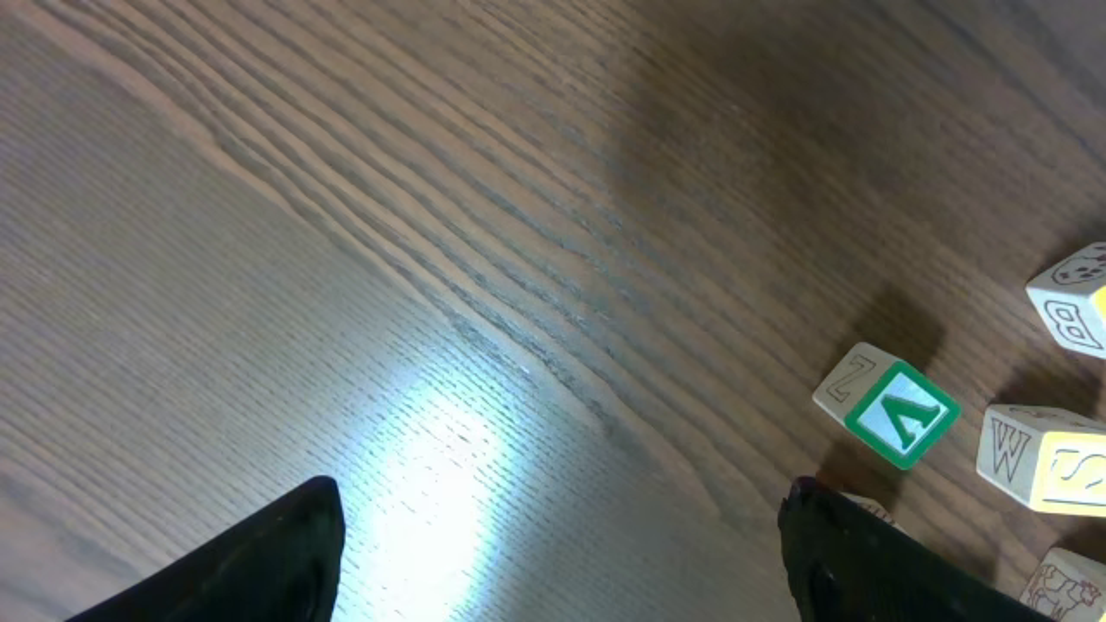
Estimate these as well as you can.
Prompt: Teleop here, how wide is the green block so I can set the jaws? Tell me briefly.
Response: Something like 2.9 cm.

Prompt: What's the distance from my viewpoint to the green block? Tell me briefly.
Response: Estimated at 19.4 cm.

